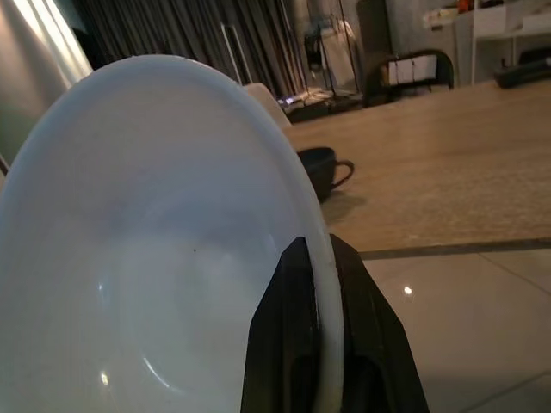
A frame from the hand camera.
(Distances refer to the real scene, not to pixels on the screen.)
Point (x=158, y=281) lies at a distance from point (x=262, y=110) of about nine centimetres.
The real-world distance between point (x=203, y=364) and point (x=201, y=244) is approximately four centimetres.
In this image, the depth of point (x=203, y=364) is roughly thirteen centimetres.
